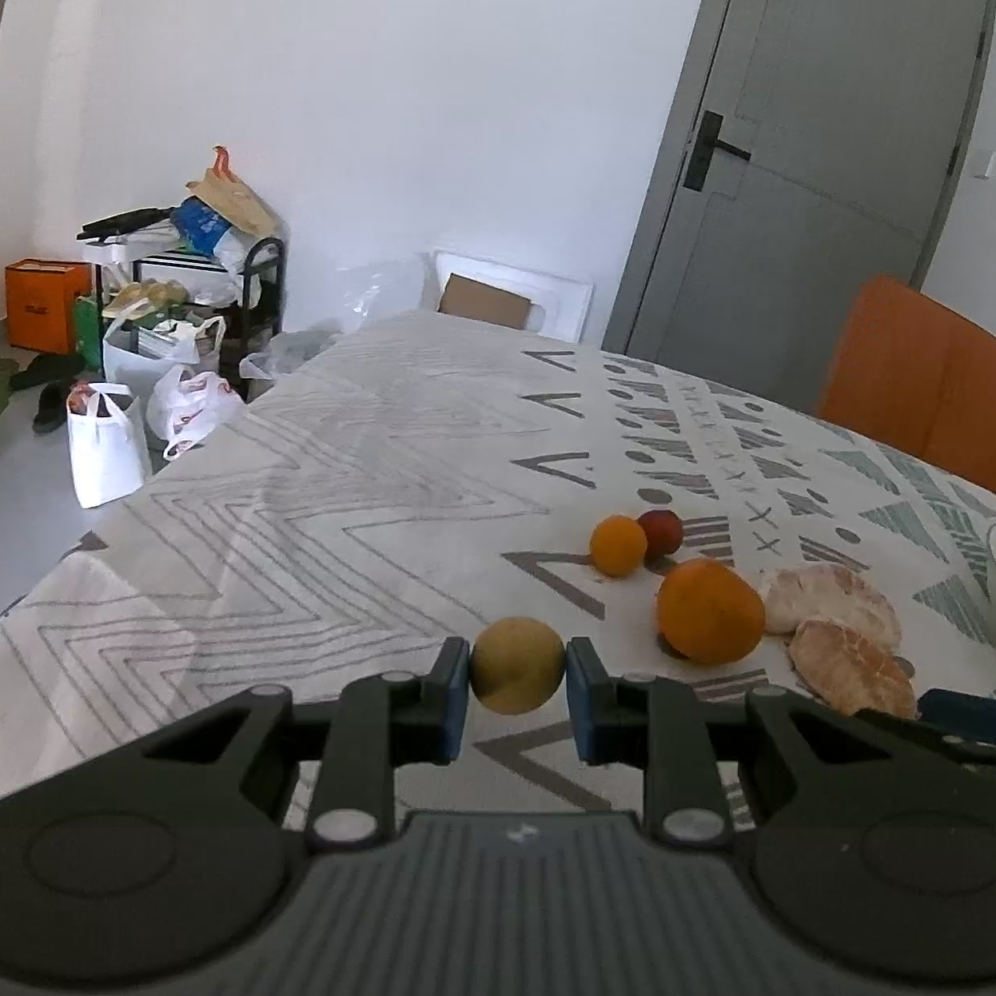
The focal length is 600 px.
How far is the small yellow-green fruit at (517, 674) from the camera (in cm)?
14.7
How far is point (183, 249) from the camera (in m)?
1.423
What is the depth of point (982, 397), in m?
0.693
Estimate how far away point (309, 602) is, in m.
0.198
